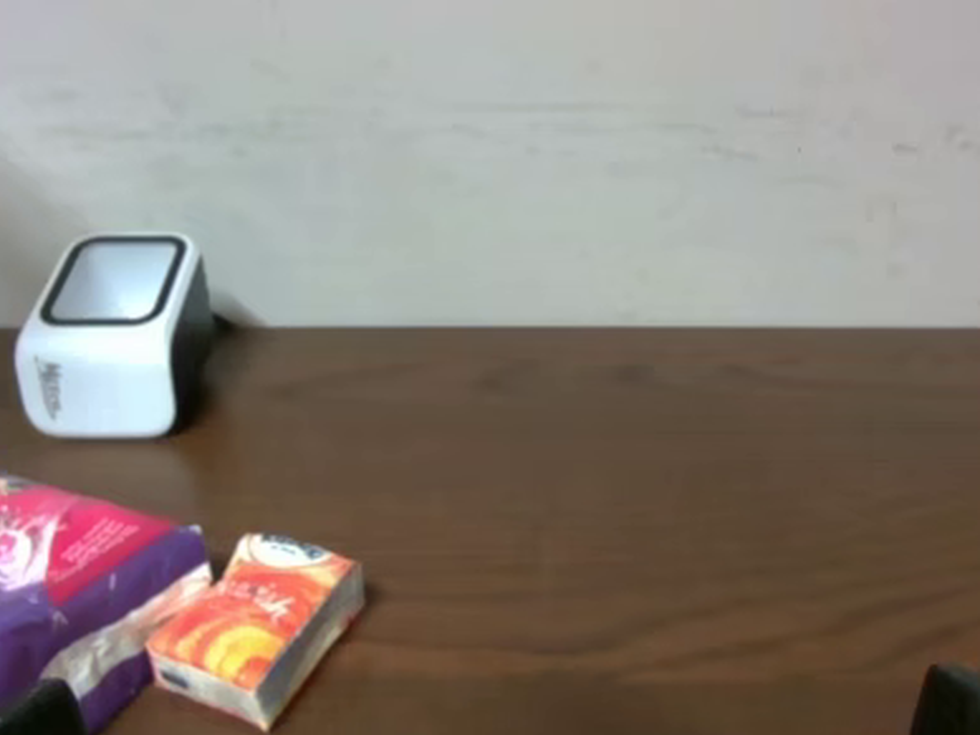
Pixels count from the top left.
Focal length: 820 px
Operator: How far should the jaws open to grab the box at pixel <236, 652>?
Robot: It's about 1.9 in across.
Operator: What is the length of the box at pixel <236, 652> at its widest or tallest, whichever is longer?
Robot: It's about 2.8 in long.
